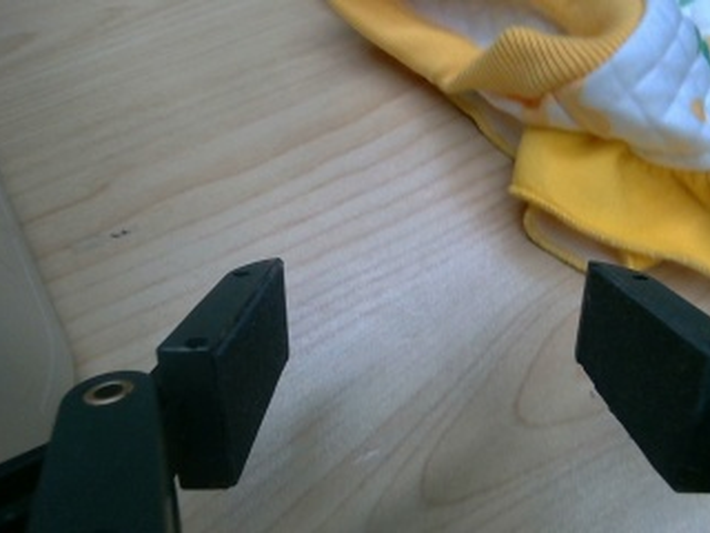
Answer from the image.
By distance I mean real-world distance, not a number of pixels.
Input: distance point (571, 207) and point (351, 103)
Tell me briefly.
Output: Around 9 cm.
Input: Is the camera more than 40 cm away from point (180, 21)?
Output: no
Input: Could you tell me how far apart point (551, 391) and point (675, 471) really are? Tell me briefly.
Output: Estimated: 5 cm.
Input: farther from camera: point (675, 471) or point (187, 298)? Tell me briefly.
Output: Point (187, 298) is more distant.
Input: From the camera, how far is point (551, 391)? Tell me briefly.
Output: 12 cm from the camera.
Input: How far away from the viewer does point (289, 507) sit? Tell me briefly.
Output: About 11 cm.
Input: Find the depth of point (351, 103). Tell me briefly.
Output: 18 cm, roughly.
